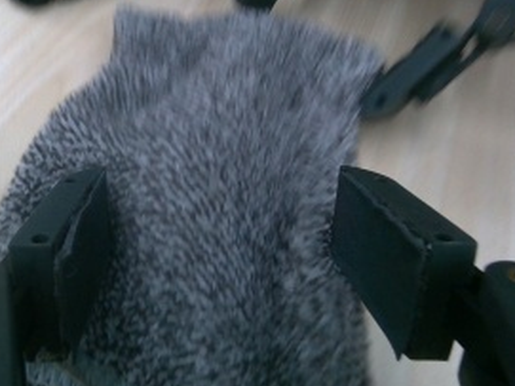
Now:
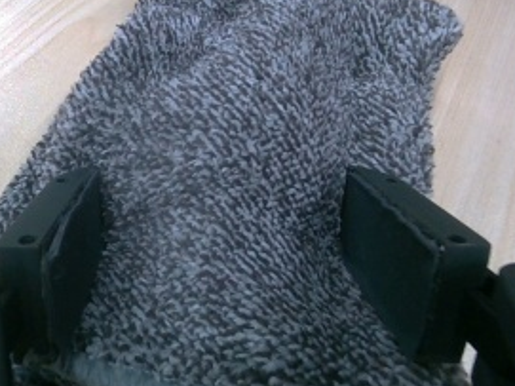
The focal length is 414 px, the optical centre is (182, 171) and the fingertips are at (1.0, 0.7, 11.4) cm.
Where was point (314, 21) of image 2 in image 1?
[260, 59]
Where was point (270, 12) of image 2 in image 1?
[223, 52]
